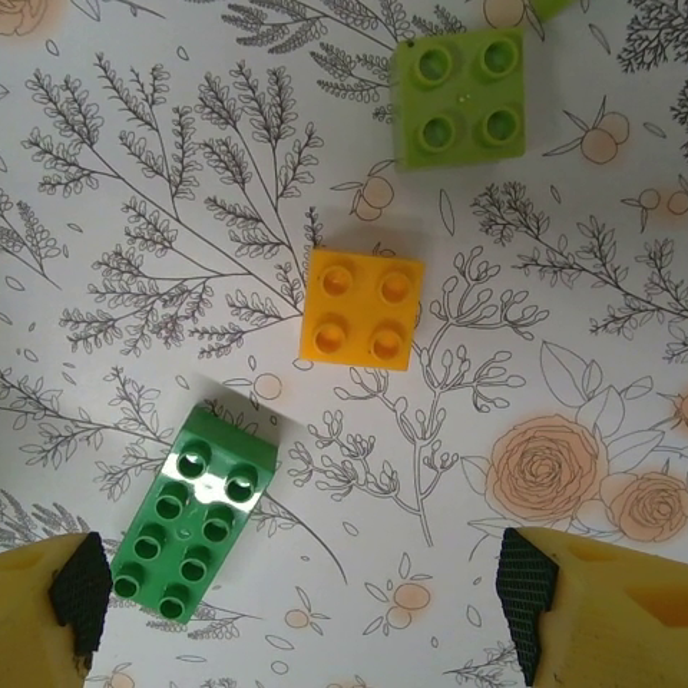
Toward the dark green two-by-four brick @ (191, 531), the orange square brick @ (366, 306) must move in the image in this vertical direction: down.
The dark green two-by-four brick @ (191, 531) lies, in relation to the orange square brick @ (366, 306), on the left side of it in the image.
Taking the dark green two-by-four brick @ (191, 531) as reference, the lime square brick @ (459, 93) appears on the right side in the photo.
